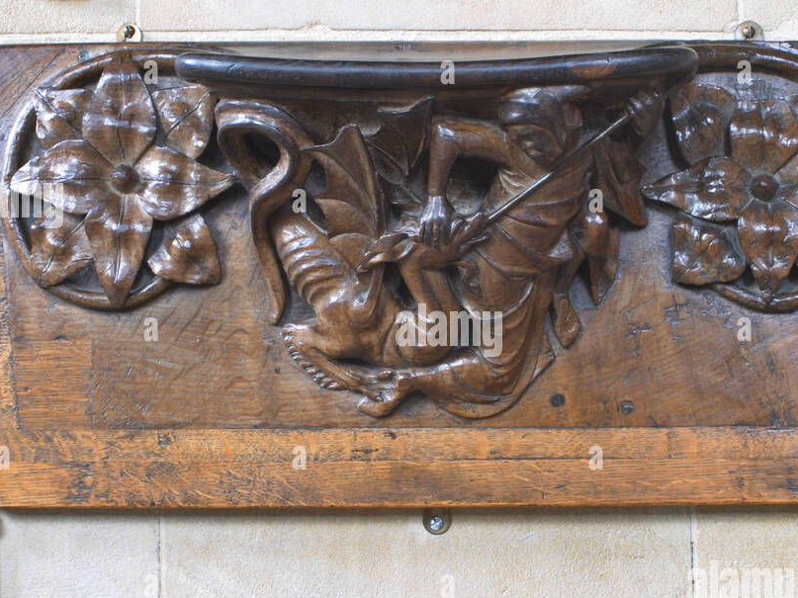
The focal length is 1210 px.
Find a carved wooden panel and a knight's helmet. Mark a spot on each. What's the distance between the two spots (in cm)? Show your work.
Carved wooden panel: at (445, 277), depth ≈ 67.8 cm
Knight's helmet: at (544, 110), depth ≈ 62.0 cm
Gap in the image plane ≈ 9.6 cm
Depth gap = 67.8 − 62.0 = 5.8 cm
Total distance = √(gap in the image plane² + depth gap²) = √(9.6² + 5.8²) = 11.2 cm
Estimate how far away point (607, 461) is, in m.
0.69
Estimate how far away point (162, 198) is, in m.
0.69
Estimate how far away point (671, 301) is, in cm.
69.9
